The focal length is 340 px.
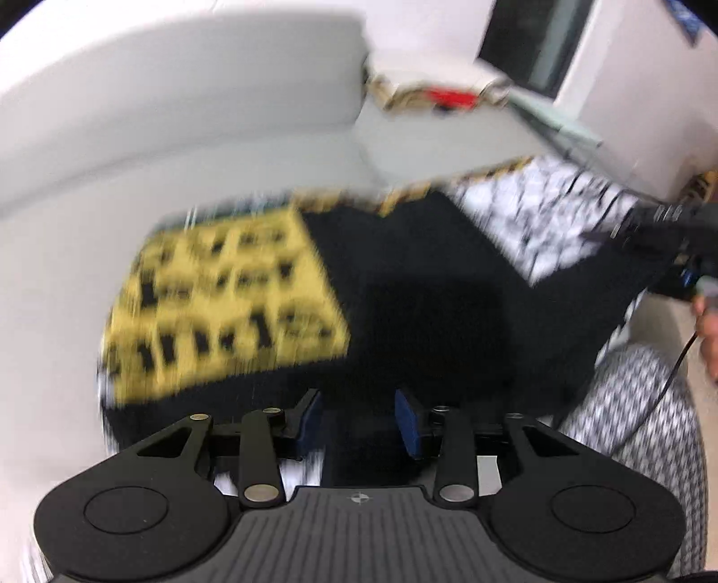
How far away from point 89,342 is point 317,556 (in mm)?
311

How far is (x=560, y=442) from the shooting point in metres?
0.076

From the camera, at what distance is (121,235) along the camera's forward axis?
325 mm

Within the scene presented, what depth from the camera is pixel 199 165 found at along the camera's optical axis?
1.422ft

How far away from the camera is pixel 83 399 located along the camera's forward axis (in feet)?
0.669

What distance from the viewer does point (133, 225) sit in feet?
1.112

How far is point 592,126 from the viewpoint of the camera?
956 mm

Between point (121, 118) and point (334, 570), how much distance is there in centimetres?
64.9

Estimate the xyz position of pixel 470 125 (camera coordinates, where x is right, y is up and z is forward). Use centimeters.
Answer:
(17.8, 32.5, 47.8)

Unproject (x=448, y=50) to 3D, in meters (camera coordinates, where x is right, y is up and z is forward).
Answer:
(0.206, 0.662, 0.615)

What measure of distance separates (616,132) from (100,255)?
1.767m

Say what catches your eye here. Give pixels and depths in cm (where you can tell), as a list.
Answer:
- knitted sweater (426, 305)
- grey sofa (180, 148): 45.8 cm
- patterned rug (670, 444)

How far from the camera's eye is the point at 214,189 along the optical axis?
1.304ft

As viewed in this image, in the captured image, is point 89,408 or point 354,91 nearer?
point 89,408

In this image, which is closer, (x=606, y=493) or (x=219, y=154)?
(x=606, y=493)

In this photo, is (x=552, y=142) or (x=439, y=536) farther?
(x=552, y=142)

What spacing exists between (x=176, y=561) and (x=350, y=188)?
457mm

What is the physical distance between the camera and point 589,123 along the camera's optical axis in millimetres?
941
